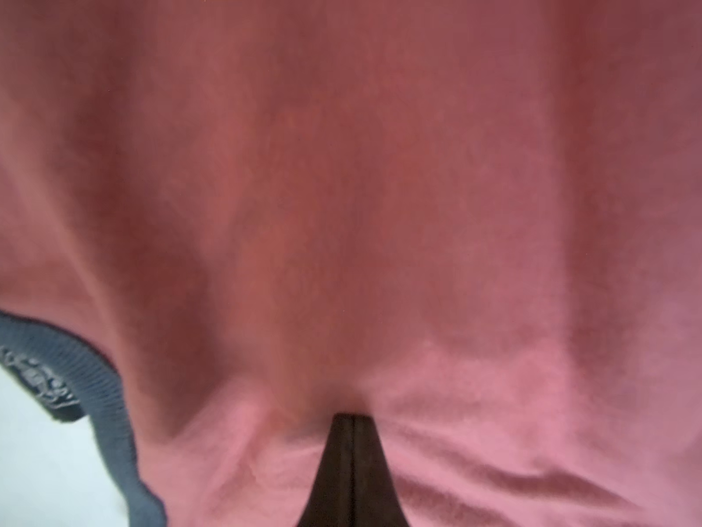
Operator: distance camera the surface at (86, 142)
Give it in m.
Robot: 0.061 m
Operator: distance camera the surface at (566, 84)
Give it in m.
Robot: 0.052 m
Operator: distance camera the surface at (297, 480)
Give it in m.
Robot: 0.103 m
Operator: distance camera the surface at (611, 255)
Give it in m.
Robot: 0.061 m
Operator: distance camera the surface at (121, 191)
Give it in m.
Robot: 0.066 m
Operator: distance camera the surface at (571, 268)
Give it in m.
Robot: 0.064 m
